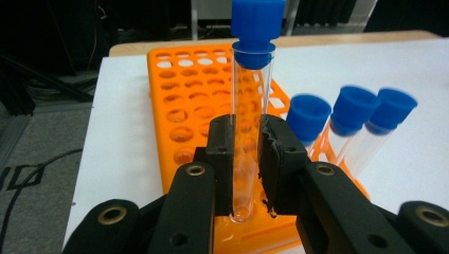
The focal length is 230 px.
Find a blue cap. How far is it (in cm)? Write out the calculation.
Pixel: (357, 103)
Endpoints: (344, 135), (363, 89)
Span in the image = sqrt((363 - 344)^2 + (135 - 89)^2) = 50 px
Real span: about 2.2 cm
Distance = focal length * real span / span in the image = 230 * 2.2 / 50 = 10.1 cm
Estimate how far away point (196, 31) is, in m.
1.61
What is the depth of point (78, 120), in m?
1.15
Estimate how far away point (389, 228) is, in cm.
5.0
